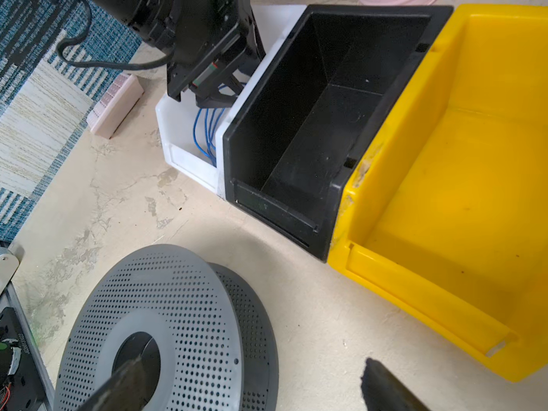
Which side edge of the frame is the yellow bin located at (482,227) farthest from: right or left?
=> left
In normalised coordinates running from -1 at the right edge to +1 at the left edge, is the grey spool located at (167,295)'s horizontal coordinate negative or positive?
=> positive
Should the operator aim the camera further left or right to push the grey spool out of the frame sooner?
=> right
